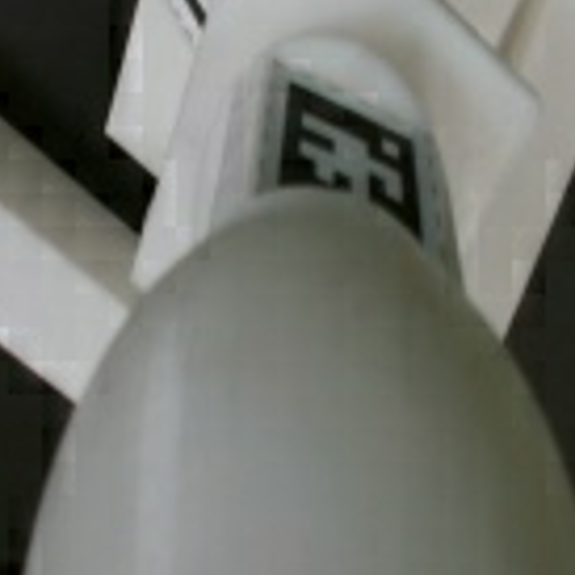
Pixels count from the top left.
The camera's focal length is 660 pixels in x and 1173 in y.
- What's the distance from my viewpoint to the surface at (10, 505)? No need to be exact.
- Roughly 0.21 m.
- Need depth of the surface at (472, 165) from the camera. No need to be exact.
- Roughly 0.13 m.
- What's the z-distance of the surface at (18, 329) from the camera? No need to be exact.
- Roughly 0.16 m.
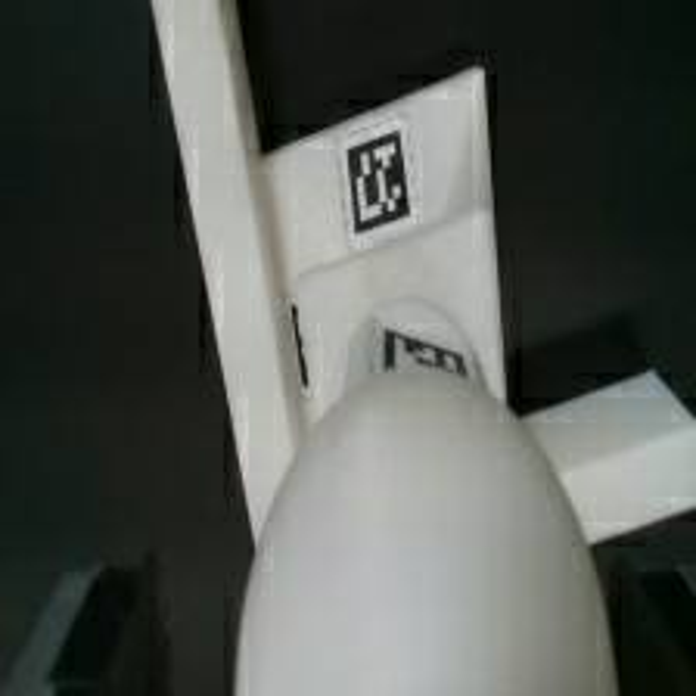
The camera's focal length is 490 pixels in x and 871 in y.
- What's the distance from my viewpoint to the surface at (181, 60)? No need to be exact.
- Roughly 0.16 m.
- Need depth of the surface at (514, 41) from the camera. No need to be exact.
- Roughly 0.19 m.
- What's the z-distance of the surface at (644, 498) from the camera? No need to be exact.
- Roughly 0.19 m.
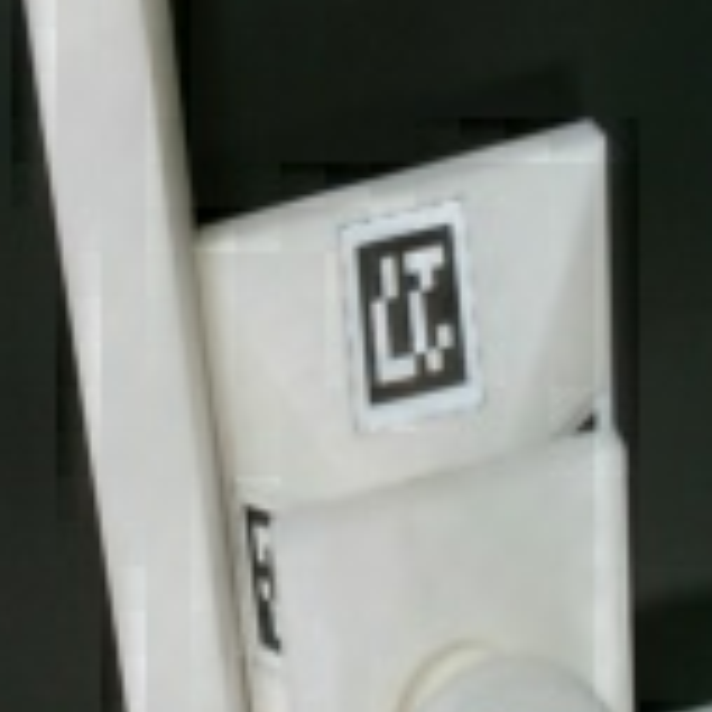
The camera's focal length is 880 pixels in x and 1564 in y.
- What's the distance from my viewpoint to the surface at (176, 47)? No need to be exact.
- Roughly 0.19 m.
- Need depth of the surface at (199, 288) from the camera. No need to be exact.
- Roughly 0.18 m.
- What's the z-distance of the surface at (316, 552) from the camera? No need to be exact.
- Roughly 0.14 m.
